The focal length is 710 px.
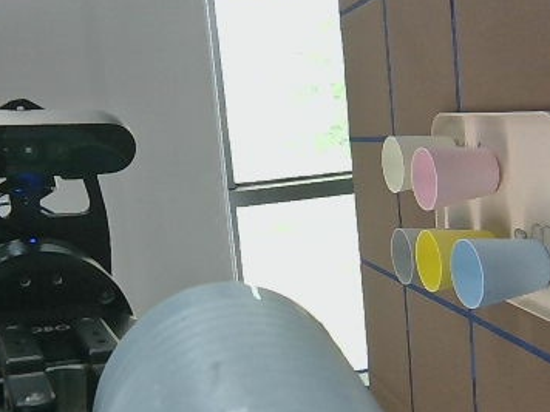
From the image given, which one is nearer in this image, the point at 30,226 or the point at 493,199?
the point at 30,226

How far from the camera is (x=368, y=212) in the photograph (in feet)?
4.516

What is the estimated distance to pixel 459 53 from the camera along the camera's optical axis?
942mm

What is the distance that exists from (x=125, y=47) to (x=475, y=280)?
1900 millimetres

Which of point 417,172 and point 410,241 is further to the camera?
point 410,241

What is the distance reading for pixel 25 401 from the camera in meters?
0.191

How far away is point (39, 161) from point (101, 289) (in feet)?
0.184

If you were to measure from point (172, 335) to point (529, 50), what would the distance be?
2.381 ft

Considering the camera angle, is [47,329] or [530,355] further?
[530,355]

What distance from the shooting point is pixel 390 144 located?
99.2 centimetres

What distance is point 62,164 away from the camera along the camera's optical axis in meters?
0.280

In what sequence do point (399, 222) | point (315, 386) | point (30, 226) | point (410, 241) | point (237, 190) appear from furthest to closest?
point (237, 190) > point (399, 222) > point (410, 241) > point (30, 226) > point (315, 386)

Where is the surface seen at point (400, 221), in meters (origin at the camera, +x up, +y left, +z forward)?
(-0.026, -0.209, 1.217)

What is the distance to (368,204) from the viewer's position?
53.99 inches

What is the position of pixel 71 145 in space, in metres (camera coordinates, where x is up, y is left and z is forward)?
(0.024, 0.080, 0.278)

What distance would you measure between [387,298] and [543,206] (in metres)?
0.580

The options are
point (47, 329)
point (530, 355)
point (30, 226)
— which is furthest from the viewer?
point (530, 355)

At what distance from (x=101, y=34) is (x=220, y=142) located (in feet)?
1.799

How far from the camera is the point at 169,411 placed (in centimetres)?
12.4

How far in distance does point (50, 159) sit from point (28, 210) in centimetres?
2.5

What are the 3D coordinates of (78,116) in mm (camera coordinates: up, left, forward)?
(36, 80, 286)

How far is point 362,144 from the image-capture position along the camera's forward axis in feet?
4.500

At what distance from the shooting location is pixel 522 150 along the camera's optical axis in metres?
0.816
